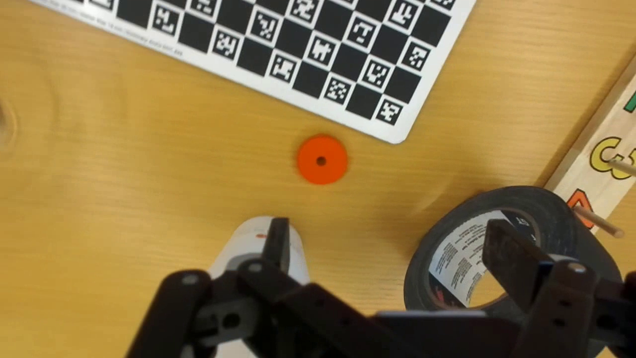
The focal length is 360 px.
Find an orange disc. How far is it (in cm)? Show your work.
Location: (321, 153)
Edge pixels: (297, 159), (347, 159)
Apparent size = 347 − 297 = 50 px
True size ≈ 3.7 cm
Depth = focal length × true size / apparent size = 360 × 3.7 / 50 = 26.6 cm
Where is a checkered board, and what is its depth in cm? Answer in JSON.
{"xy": [343, 56], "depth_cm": 24.3}
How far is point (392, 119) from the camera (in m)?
0.260
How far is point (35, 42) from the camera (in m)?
0.244
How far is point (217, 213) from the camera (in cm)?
28.8
